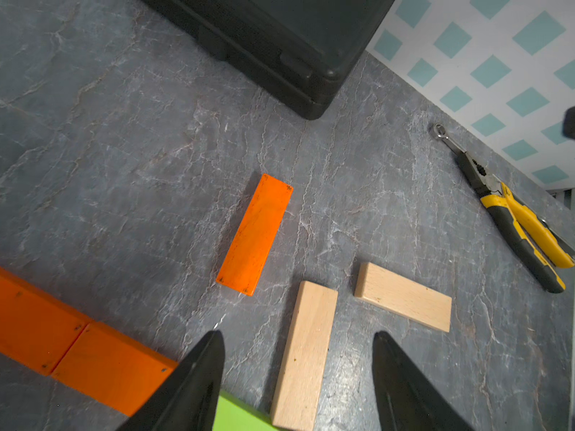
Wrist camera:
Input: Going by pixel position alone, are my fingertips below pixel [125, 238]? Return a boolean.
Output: True.
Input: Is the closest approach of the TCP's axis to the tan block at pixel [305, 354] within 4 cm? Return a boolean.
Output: false
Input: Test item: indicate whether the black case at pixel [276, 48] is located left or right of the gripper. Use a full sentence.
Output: Relative to my fingers, the black case is on my left.
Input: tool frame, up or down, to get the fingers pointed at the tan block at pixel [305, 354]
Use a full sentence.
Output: In the tool frame, pointing straight at the tan block at pixel [305, 354] requires the gripper to move down.
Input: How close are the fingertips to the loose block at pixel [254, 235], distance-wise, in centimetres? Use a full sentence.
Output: From the fingertips, the distance to the loose block at pixel [254, 235] comes to 10.4 cm.
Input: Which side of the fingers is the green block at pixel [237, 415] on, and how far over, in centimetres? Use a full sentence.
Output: The lateral move that lines the hand up with the green block at pixel [237, 415] is 3.9 cm to the left.
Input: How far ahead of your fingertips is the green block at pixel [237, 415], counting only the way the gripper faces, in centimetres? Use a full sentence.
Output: For the fingertips to be even with the green block at pixel [237, 415], the arm must advance 2.1 cm.
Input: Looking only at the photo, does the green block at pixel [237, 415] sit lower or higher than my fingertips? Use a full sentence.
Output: The green block at pixel [237, 415] is lower in the photo.
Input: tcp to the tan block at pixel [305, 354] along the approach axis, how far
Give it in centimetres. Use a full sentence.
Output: The approach depth from the fingertips to the tan block at pixel [305, 354] is about 5.1 cm.
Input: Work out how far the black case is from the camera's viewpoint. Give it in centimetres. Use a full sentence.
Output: The black case sits 20.3 cm from the camera.
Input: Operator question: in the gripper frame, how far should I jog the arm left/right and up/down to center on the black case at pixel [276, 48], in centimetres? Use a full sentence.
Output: To line the gripper up with the black case at pixel [276, 48] in its own frame, it should move 1.7 cm to the left and 10.9 cm up.
